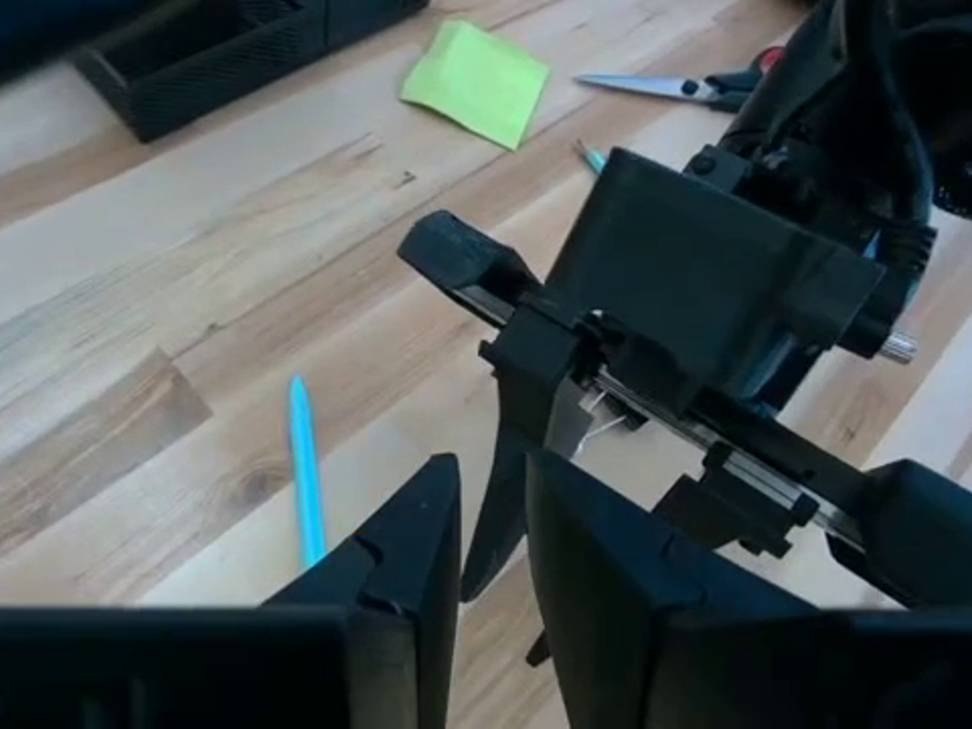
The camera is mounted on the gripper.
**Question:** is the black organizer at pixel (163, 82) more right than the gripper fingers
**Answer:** no

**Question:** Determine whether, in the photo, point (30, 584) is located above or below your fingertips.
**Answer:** Point (30, 584) appears below the fingertips in the photo.

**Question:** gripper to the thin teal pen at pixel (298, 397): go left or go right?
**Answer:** To bring the tool in line with the thin teal pen at pixel (298, 397), nudge it left.

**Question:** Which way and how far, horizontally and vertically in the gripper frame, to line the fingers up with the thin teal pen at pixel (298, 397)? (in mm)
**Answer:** Aligning the claw with the thin teal pen at pixel (298, 397) in the end effector's frame takes 72 millimeters left and 56 millimeters down.

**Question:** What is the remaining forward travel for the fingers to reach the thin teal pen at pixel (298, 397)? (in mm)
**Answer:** The forward distance from the fingertips along the approach axis to the thin teal pen at pixel (298, 397) is 173 millimeters.

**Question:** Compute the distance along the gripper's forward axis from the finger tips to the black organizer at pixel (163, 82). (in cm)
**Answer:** The approach depth from the fingertips to the black organizer at pixel (163, 82) is about 24.6 centimeters.

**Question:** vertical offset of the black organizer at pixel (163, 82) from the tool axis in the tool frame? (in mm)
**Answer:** For the arm to point straight at the black organizer at pixel (163, 82), its up/down shift in the end effector's frame is 79 millimeters up.

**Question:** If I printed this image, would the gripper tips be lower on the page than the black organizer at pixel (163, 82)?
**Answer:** Yes.

